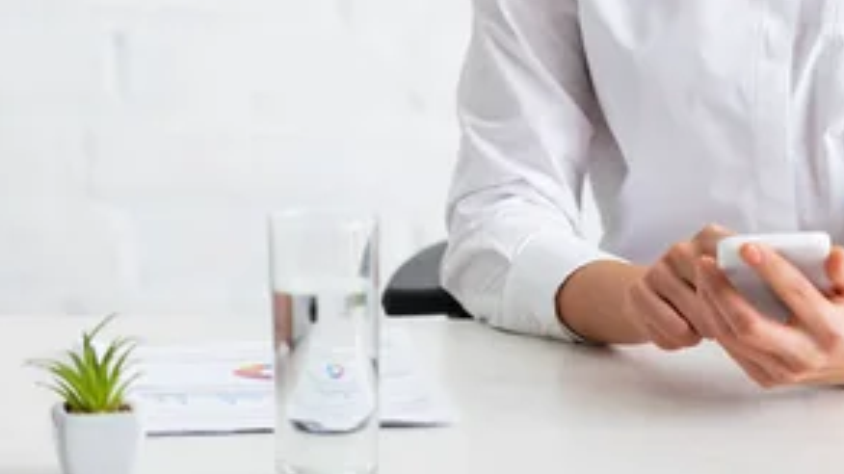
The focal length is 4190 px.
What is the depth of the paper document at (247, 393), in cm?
257.6
